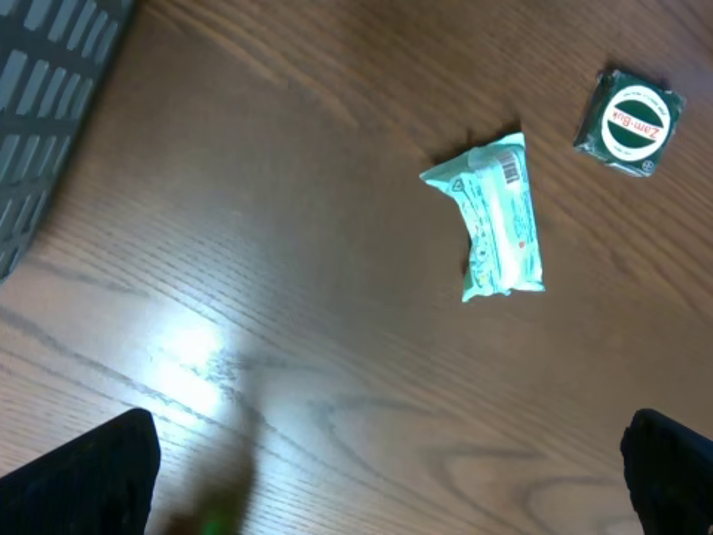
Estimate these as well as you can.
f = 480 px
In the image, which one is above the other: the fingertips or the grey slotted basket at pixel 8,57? the grey slotted basket at pixel 8,57
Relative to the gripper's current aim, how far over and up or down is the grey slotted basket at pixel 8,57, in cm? 16 left, 6 up
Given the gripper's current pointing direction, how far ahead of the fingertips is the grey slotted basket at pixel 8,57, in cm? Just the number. 15
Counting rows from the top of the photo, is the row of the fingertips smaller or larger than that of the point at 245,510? smaller
